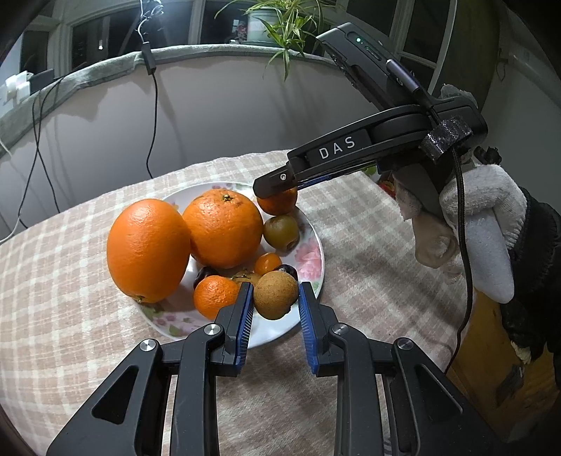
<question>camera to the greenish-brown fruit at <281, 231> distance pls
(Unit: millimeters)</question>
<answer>Depth: 186 millimeters.</answer>
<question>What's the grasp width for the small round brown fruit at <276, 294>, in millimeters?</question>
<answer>I'd estimate 23 millimeters.</answer>
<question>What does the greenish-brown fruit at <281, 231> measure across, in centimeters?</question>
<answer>My estimate is 3 centimeters.</answer>
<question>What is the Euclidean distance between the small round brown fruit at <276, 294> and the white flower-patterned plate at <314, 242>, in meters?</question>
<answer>Roughly 0.10 meters in a straight line.</answer>
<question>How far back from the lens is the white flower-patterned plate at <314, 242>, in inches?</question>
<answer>I'd say 8 inches.</answer>
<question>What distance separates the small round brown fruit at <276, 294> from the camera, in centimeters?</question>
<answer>The small round brown fruit at <276, 294> sits about 11 centimeters away.</answer>
